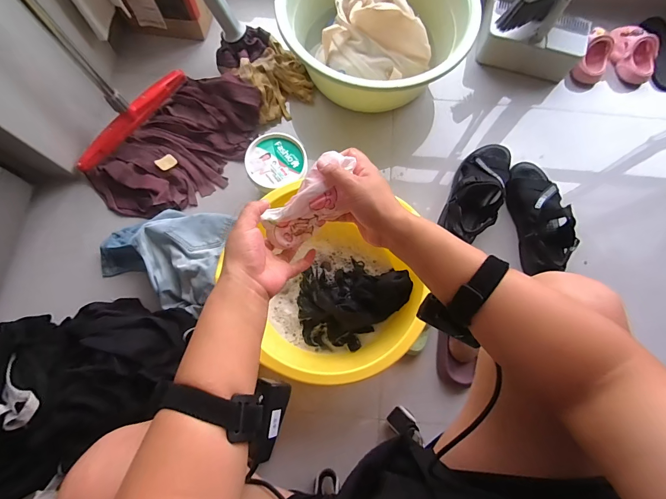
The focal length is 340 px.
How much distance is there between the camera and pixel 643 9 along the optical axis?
114.2 cm

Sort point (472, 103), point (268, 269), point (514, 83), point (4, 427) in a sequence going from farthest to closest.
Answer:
point (472, 103)
point (514, 83)
point (4, 427)
point (268, 269)

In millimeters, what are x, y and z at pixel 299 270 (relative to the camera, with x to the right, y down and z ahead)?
(-40, 25, 411)

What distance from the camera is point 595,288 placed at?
0.344 meters

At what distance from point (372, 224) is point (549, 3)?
89.7cm

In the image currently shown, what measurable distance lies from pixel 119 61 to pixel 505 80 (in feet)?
3.671

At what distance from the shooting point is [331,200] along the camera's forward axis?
1.252 feet

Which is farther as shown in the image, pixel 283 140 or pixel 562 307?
pixel 283 140

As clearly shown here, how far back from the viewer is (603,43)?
93.1cm

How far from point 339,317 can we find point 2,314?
734 millimetres

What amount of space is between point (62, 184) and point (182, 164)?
0.995 feet

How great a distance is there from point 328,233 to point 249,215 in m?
0.429

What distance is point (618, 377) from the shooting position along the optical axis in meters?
0.241

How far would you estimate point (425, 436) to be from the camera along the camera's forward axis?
2.350 feet

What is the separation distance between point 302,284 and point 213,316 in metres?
0.438

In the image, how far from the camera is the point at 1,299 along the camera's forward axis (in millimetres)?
752

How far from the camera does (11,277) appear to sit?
767mm

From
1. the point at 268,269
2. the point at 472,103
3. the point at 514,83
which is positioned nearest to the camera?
the point at 268,269

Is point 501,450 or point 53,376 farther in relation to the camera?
point 53,376

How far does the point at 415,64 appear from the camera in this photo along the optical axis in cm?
85.5

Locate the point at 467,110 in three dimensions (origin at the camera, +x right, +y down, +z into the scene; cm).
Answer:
(45.8, -47.3, 116.9)

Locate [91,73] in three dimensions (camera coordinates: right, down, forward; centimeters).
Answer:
(-51.8, -37.8, 73.7)
